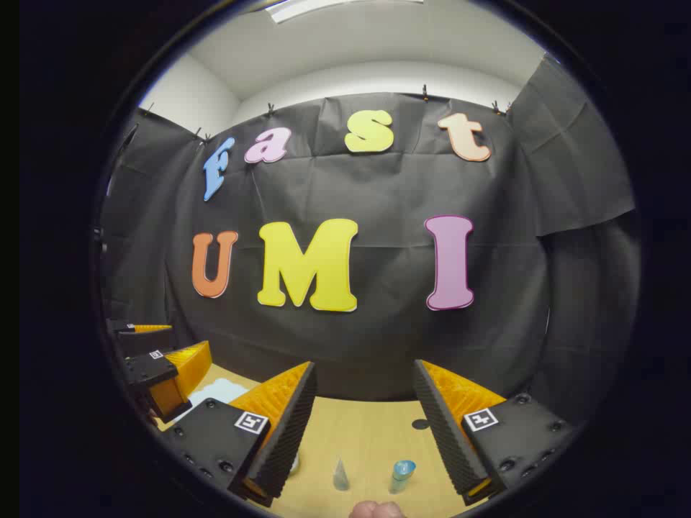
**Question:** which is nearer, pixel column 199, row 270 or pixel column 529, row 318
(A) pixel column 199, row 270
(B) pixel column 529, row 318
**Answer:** B

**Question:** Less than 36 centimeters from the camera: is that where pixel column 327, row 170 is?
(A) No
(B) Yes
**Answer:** A

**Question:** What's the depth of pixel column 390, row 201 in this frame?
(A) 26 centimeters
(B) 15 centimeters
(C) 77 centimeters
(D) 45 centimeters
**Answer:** C

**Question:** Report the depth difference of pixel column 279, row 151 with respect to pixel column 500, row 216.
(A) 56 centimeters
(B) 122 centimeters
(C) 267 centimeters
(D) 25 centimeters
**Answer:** D

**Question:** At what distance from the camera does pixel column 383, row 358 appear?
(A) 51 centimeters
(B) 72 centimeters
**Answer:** B

